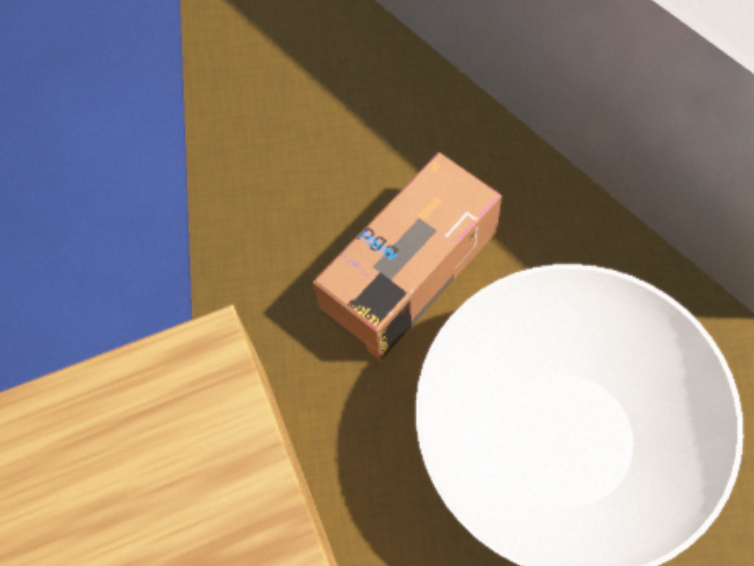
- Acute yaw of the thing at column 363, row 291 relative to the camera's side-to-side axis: 49°
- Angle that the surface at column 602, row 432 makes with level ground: 0°
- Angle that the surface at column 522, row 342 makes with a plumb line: 43°
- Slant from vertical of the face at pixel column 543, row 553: 35°
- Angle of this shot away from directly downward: 26°
